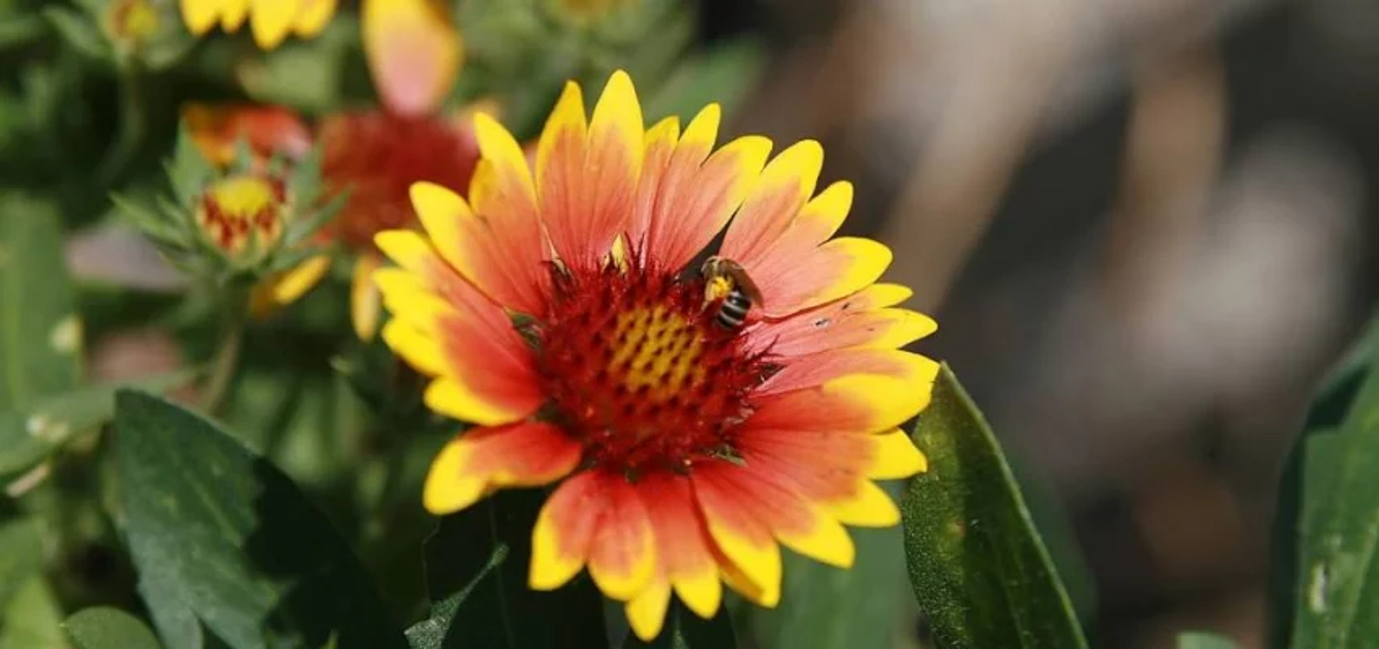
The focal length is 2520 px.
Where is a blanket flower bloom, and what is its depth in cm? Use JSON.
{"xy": [657, 354], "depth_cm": 28.6}
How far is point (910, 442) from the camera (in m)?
0.267
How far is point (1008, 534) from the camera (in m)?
0.264
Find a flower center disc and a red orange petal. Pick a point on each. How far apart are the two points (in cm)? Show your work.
Flower center disc: at (644, 369), depth ≈ 28.4 cm
Red orange petal: at (604, 177), depth ≈ 28.3 cm
Difference in the image plane ≈ 2.2 cm
Depth difference = 28.4 − 28.3 = 0.1 cm
Distance = √(difference in the image plane² + depth difference²) = √(2.2² + 0.1²) = 2.2 cm
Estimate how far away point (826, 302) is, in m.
0.288
